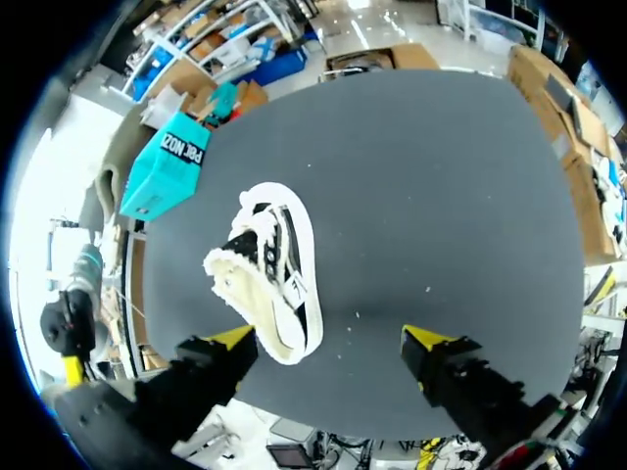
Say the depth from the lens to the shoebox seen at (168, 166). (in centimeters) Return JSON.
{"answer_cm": 35.5}
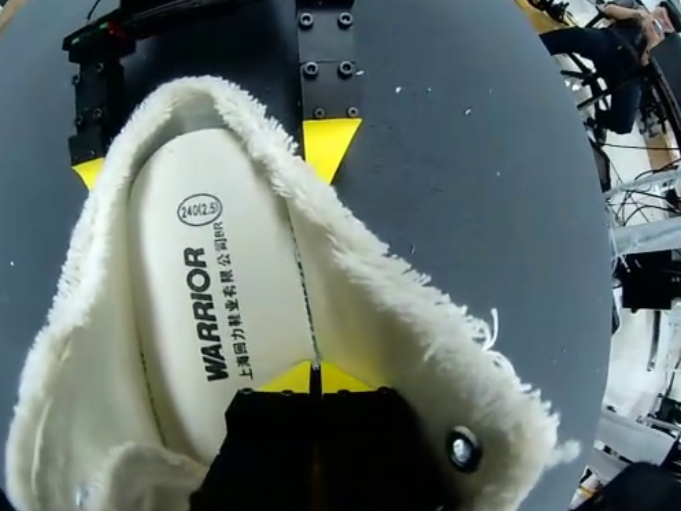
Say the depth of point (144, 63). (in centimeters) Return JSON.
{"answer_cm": 11.4}
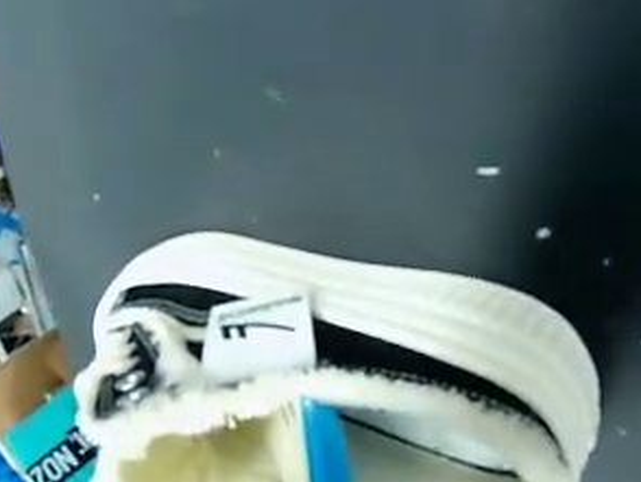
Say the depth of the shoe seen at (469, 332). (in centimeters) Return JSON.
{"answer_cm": 12.3}
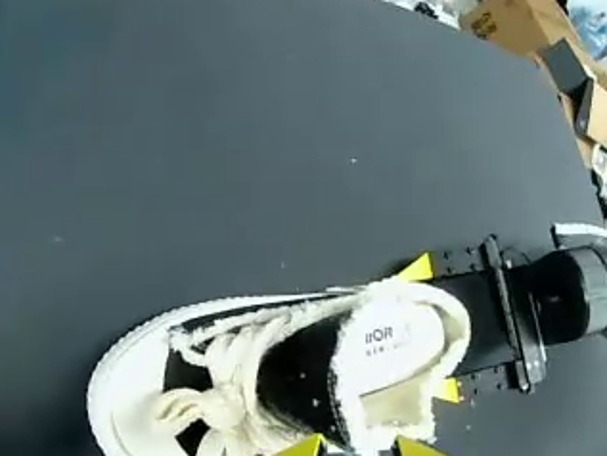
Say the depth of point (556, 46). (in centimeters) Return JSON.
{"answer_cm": 114.8}
